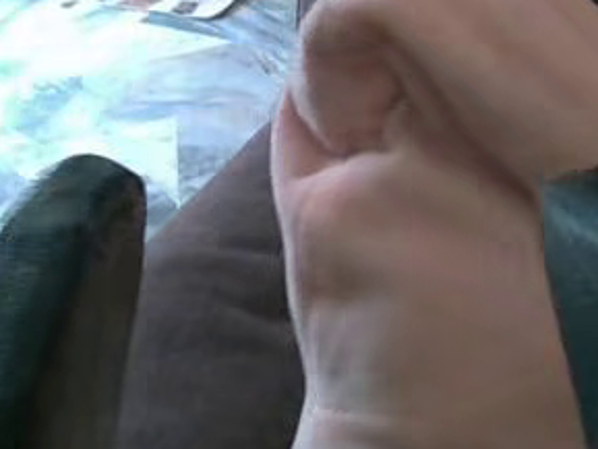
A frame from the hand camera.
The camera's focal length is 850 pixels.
Is point <108, 131> or is point <315, 104> the farther one from the camera? Reply in plain English.
Answer: Out of point <108, 131> and point <315, 104>, the one further from the camera is point <108, 131>.
Please tell me the depth of the ear at <445, 164> as seen from the camera. Give it in millimeters. Reply in plain English.
Answer: The ear at <445, 164> is at a depth of 184 millimetres.
Looking at this photo, what's the depth of point <313, 238> (millimeters)? Reply in plain English.
Answer: The z-distance from the camera to point <313, 238> is 205 millimetres.
Which is the closer of the two, point <106, 255> or point <321, 32>? Reply in plain English.
Answer: Of point <321, 32> and point <106, 255>, the one nearer the lens is point <106, 255>.
does point <565, 32> exceed 400 millimetres in distance from the camera
Answer: no
I need to know if point <365, 189> is closer than 500 millimetres to the camera.
Answer: yes
Work out how far point <315, 104> is from the ear at <445, 164>. Give it in millimeters. Reply in plain English.
Answer: Point <315, 104> and the ear at <445, 164> are 41 millimetres apart.
